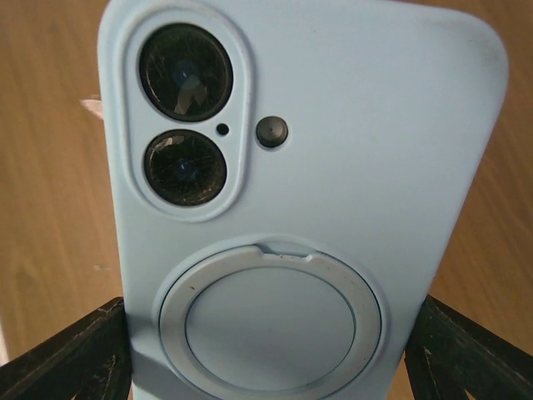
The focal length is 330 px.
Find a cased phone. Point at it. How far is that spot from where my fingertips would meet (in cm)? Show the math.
Where the fingertips would meet: pixel (269, 313), depth ~ 9.6 cm
Cased phone: pixel (296, 142), depth ~ 6.2 cm
Ahead = object depth - fingertip depth = 6.2 - 9.6 = -3.4 cm
Right of the fingertips ~ 0.5 cm
Down from the fingertips ~ -4.4 cm
Distance = sqrt(ahead**2 + right**2 + down**2) = sqrt((-3.4)**2 + 0.5**2 + (-4.4)**2) = 5.6 cm
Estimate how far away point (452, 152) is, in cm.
6.4
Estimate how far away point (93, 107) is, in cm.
27.8
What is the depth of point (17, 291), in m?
0.276
